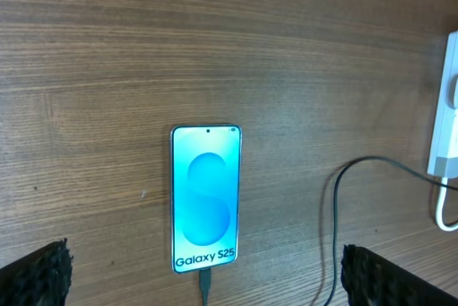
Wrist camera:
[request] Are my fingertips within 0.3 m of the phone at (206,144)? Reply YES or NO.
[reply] YES
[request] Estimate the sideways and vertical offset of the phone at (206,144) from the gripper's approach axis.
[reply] 0.005 m to the left and 0.037 m down
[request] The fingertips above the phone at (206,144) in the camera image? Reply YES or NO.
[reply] NO
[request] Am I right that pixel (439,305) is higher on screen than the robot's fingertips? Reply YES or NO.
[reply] NO
